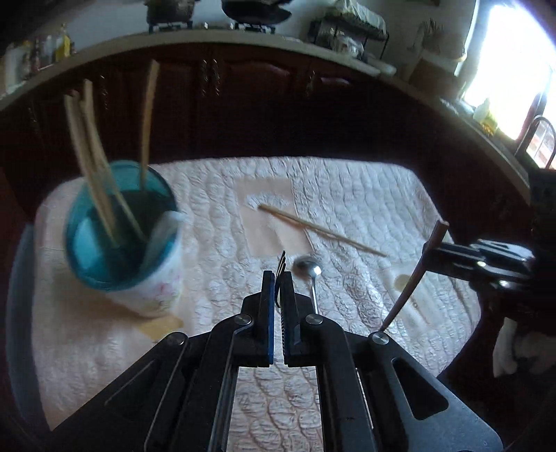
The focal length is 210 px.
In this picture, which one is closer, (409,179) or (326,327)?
(326,327)

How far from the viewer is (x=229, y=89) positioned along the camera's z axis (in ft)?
2.30

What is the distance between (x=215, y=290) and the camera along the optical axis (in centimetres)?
25.8

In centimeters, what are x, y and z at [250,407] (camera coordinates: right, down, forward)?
(-2.7, 19.5, 17.2)

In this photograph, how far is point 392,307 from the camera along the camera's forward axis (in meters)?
0.28

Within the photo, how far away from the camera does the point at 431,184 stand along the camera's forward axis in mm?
699

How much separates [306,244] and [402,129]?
2.770 feet

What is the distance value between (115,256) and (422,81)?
1.70m

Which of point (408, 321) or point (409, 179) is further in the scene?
point (409, 179)

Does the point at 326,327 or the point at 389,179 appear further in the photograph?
the point at 389,179

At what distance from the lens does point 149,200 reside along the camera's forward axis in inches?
7.49

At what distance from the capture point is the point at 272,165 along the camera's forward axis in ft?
1.20

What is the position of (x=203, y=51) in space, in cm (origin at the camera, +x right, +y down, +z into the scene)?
(-25.5, -62.6, 53.7)

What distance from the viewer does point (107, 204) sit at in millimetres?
170

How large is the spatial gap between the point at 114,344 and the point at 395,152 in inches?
45.02

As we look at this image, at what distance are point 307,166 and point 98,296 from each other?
15.86 inches

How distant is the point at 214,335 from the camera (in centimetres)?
7.1
